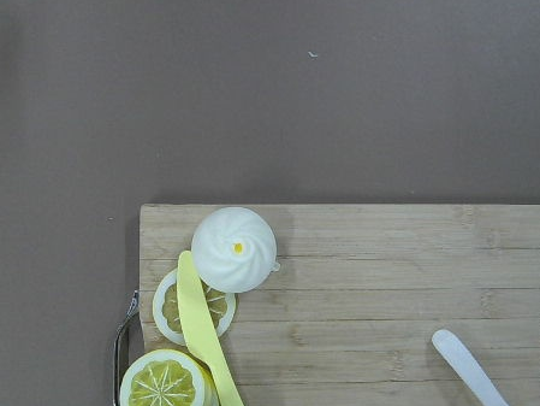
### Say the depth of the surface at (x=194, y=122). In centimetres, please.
Roughly 43.5 cm from the viewpoint.

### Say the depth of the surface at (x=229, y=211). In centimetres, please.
Roughly 38.7 cm from the viewpoint.

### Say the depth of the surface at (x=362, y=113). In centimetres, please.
Roughly 44.9 cm from the viewpoint.

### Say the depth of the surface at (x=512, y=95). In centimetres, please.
Roughly 46.3 cm from the viewpoint.

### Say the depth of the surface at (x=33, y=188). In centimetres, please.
Roughly 41.7 cm from the viewpoint.

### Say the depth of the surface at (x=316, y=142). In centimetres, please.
Roughly 44.3 cm from the viewpoint.

